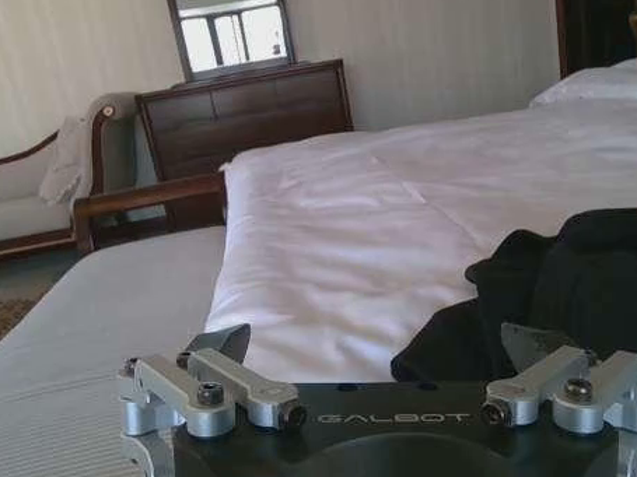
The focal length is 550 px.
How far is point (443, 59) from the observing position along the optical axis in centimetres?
361.3

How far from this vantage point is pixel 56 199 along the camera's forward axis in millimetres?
2999

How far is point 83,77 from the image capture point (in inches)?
134.38

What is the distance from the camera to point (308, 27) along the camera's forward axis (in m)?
3.469

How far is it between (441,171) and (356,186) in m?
0.155

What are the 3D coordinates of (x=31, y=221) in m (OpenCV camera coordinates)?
(-1.510, -0.091, 2.981)

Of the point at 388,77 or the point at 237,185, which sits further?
the point at 388,77

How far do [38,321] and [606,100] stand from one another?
1.544 metres

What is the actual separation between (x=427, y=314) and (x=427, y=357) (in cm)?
8.6

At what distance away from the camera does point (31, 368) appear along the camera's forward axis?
0.944m

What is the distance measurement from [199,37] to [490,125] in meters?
2.494

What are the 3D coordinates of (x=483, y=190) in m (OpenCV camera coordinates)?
(0.245, -0.070, 0.803)

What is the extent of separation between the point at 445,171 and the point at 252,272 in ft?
1.495

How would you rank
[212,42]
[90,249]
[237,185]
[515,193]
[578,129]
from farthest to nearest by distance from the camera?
[212,42]
[90,249]
[237,185]
[578,129]
[515,193]

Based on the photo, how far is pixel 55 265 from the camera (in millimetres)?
3257

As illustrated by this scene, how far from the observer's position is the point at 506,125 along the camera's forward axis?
1.382 meters

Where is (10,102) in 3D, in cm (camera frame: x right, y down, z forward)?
(-187.6, -83.1, 341.0)

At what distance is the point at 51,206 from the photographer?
298.4 centimetres

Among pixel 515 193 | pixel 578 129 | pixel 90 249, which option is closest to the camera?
pixel 515 193

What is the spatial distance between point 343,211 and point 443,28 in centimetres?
311.2

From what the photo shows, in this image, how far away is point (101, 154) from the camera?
2.844 metres

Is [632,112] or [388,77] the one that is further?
[388,77]
